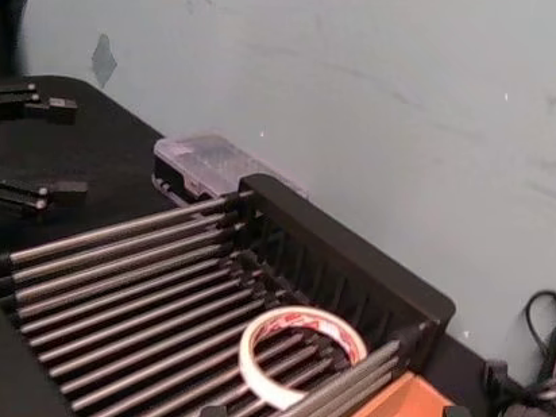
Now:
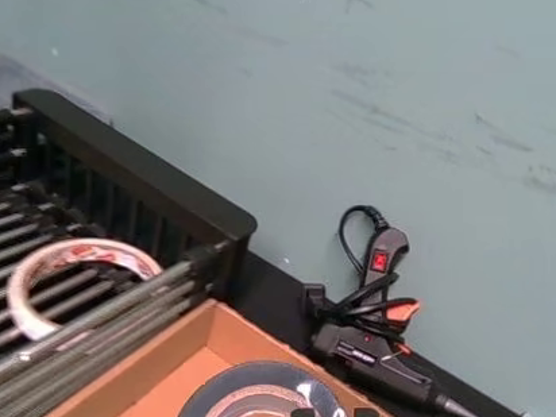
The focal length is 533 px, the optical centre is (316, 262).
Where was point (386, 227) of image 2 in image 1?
out of view
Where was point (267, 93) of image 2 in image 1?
[460, 181]
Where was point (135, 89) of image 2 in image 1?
[332, 170]
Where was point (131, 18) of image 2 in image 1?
[335, 110]
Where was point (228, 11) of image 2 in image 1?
[428, 108]
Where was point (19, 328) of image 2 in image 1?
[247, 385]
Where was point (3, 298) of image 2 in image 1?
[231, 358]
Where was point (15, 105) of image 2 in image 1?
[241, 188]
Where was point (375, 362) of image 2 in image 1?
out of view
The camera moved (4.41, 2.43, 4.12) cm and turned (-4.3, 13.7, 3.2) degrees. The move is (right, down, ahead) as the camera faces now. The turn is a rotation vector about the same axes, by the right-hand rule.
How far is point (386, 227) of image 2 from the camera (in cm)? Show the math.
In image 1: out of view, so can't triangulate
Estimated depth ~ 36.9 cm
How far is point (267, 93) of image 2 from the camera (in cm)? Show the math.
In image 1: (460, 181)
Lens distortion: small
With the camera's turn undone = (460, 181) rotated by (4.3, -13.7, -3.2) degrees = (325, 139)
Disparity in x = 325 - 267 = 58 px
Pixels from centre = 325 - 316 = 9 px
Depth = (focal length * move right - pixels from centre * move ahead) / disparity = (533 * 4.41 - 9 * 4.12) / 58 = (2350.53 - 37.08) / 58 = 2313.45 / 58 = 39.9 cm
